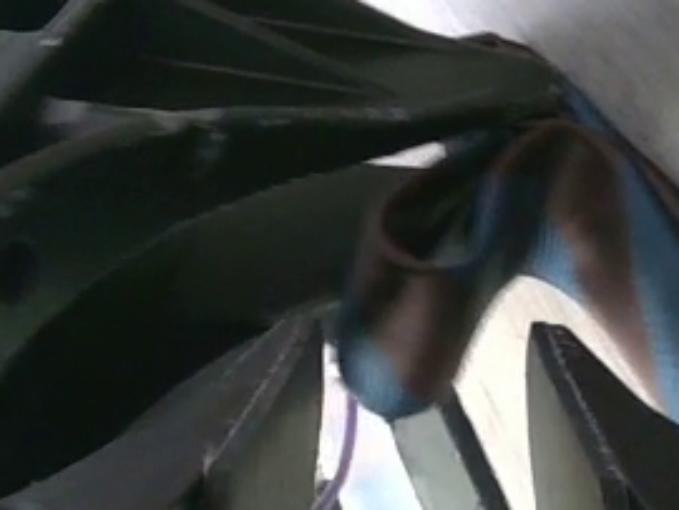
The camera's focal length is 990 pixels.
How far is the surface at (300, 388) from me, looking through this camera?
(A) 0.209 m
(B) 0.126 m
B
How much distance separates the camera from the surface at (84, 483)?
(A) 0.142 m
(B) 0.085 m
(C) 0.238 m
B
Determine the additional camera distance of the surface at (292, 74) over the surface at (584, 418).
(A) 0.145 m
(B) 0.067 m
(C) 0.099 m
B
